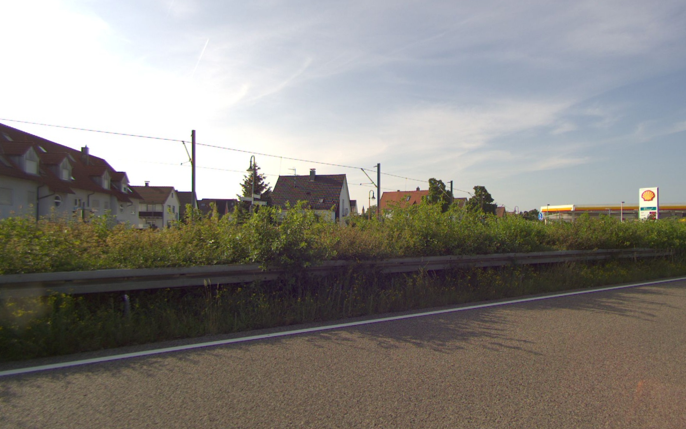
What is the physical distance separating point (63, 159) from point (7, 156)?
22.2 feet

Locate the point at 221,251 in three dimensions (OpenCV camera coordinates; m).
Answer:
(-1.93, 0.57, 6.09)

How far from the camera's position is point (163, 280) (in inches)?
211

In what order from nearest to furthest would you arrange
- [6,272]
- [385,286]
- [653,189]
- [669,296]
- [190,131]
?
[6,272] < [385,286] < [669,296] < [190,131] < [653,189]

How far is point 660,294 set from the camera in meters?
7.90

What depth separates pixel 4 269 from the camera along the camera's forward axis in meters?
4.54

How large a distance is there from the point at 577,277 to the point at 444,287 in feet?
13.6

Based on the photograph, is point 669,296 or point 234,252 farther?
point 669,296

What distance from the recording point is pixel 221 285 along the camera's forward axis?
19.3 ft

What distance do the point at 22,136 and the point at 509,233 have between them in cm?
4865

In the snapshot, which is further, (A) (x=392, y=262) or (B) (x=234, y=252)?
(A) (x=392, y=262)

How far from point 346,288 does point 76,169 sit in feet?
163

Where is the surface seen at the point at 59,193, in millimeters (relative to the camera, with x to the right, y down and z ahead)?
(-28052, -1967, 38105)

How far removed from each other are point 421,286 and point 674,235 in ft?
38.7

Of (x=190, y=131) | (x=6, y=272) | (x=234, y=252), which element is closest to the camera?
(x=6, y=272)

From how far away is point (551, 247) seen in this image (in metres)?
10.1

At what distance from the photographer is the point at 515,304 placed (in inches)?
268

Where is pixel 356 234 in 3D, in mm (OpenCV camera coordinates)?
(292, 422, 8206)

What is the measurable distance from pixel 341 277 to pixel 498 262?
390 cm

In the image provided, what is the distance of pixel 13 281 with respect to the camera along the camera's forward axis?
459 cm

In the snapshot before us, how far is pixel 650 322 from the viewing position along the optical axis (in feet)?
19.0

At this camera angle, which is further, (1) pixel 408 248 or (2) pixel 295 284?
(1) pixel 408 248

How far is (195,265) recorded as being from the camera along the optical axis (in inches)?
217
